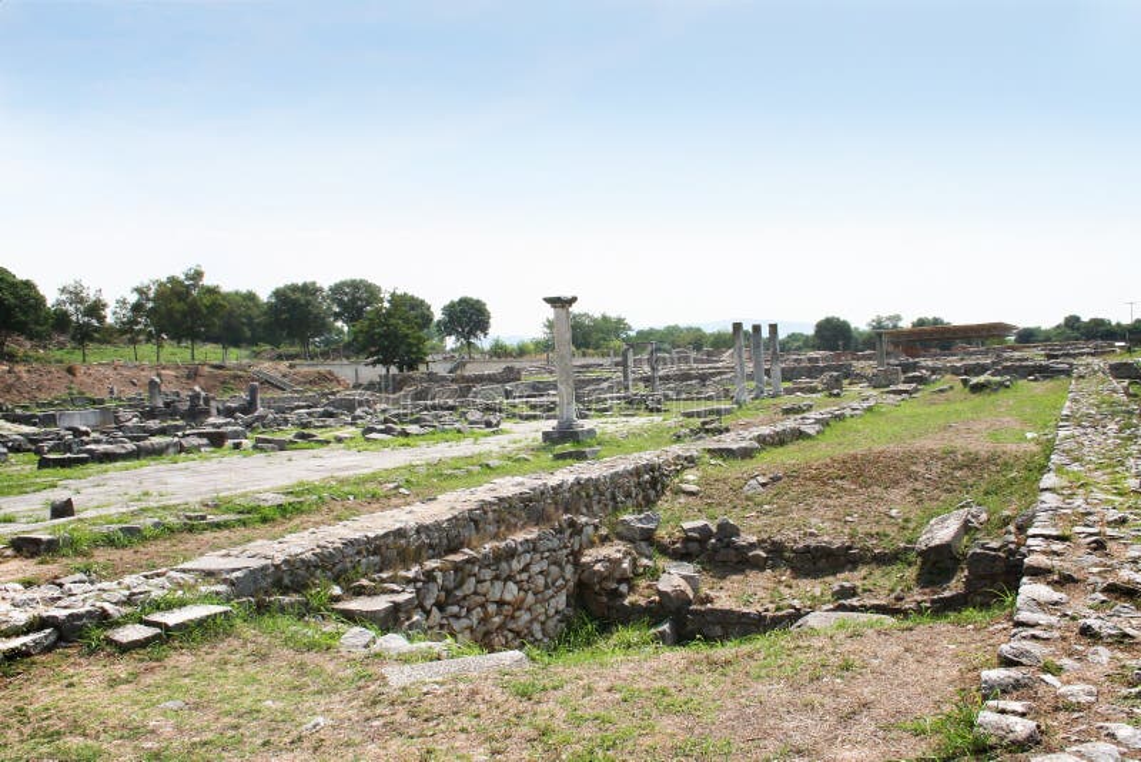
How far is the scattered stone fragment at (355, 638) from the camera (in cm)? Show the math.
Edge pixels: (339, 638), (376, 638)
Real size ≈ 30.3 cm
Size in the image = 376 - 339 = 37 px
Focal length ≈ 760 px
Distance = focal length · real size / size in the image = 760 · 30.3 / 37 = 622.4 cm
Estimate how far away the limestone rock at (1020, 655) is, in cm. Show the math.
Edge pixels: (997, 653), (1043, 654)
Real size ≈ 26.6 cm
Size in the image = √((1043 - 997)² + (654 - 653)²) = 46 px
Distance = focal length · real size / size in the image = 760 · 26.6 / 46 = 439.5 cm
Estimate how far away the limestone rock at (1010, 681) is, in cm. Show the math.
Edge pixels: (980, 684), (1032, 676)
Real size ≈ 28.8 cm
Size in the image = √((1032 - 980)² + (684 - 676)²) = 53 px
Distance = focal length · real size / size in the image = 760 · 28.8 / 53 = 413.0 cm
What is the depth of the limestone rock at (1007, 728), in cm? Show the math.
Edge pixels: (975, 723), (1039, 736)
Real size ≈ 30.2 cm
Size in the image = √((1039 - 975)² + (736 - 723)²) = 65 px
Distance = focal length · real size / size in the image = 760 · 30.2 / 65 = 353.1 cm
